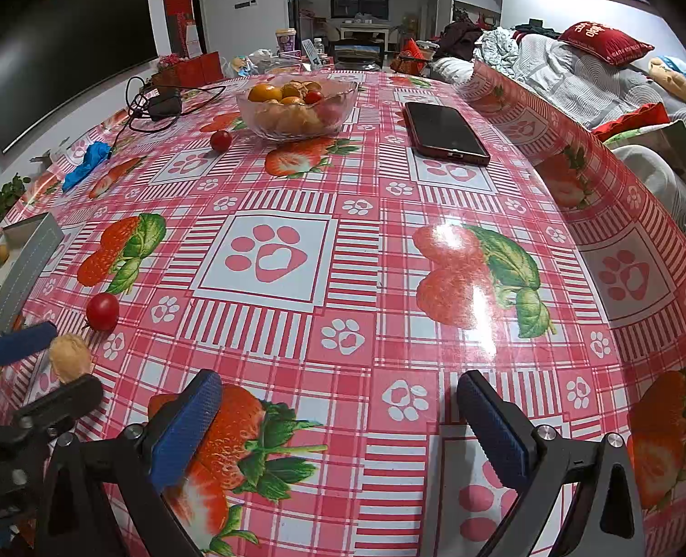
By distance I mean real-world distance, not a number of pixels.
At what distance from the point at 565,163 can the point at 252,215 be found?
29.8 cm

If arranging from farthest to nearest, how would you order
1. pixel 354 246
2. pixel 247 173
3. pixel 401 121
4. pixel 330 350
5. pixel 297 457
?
pixel 401 121
pixel 247 173
pixel 354 246
pixel 330 350
pixel 297 457

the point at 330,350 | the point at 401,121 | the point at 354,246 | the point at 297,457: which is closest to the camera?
the point at 297,457

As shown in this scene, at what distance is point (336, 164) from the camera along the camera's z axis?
218mm

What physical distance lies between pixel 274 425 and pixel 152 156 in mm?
336

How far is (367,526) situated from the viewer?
2.88 inches

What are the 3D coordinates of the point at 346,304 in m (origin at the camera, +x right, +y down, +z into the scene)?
(0.002, 0.012, 0.135)

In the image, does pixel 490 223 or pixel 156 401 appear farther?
pixel 490 223

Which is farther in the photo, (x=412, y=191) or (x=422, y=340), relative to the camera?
(x=412, y=191)

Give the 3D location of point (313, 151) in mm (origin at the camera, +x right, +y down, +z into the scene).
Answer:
(-26, -115, 235)

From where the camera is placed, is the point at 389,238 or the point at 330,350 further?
the point at 389,238

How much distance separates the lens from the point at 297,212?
178 millimetres

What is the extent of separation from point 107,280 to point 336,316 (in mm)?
162

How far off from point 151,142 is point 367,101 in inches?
12.39

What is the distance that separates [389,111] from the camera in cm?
31.5

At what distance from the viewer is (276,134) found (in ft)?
0.784

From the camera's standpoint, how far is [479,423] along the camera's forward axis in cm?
8.3

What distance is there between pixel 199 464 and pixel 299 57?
3.931 ft

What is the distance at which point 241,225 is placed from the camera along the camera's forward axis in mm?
172

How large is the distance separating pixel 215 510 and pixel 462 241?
0.190 m

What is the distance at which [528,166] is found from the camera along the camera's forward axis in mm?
235

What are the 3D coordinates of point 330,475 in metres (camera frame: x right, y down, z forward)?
(-0.004, 0.074, 0.087)

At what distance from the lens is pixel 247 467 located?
87mm
